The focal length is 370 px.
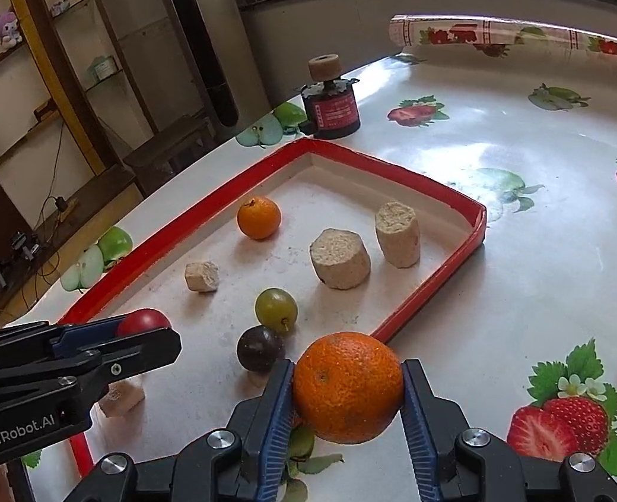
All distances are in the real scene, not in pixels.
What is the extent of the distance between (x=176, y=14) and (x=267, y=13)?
0.497 m

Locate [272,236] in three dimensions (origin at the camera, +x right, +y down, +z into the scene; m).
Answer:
(-0.029, -0.012, 0.294)

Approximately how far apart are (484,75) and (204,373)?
20.48 inches

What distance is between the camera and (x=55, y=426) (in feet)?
0.296

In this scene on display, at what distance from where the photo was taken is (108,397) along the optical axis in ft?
0.623

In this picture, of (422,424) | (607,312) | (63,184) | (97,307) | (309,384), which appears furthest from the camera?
(63,184)

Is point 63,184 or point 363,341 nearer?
point 363,341

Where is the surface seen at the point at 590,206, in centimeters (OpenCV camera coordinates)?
(22.1, -4.0, 22.4)

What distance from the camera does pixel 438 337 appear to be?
193 mm

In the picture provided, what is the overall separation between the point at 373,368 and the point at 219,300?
18.0 cm

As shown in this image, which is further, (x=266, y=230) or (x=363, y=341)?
(x=266, y=230)

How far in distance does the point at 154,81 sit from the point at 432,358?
2.135 meters

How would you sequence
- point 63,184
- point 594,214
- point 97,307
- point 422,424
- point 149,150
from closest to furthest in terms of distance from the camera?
point 422,424
point 594,214
point 97,307
point 149,150
point 63,184

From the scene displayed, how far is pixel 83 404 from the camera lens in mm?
105

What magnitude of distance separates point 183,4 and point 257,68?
0.665 meters

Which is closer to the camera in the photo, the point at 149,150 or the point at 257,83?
the point at 149,150

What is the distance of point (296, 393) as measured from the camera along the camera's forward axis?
4.18 inches

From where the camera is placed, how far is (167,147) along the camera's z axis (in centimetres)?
144.1

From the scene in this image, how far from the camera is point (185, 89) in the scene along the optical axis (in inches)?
75.87

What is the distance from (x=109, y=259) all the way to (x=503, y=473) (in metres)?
0.374

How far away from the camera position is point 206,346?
0.763ft

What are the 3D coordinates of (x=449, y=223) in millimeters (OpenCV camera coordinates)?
(100, -21, 245)

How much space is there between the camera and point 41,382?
3.77 inches
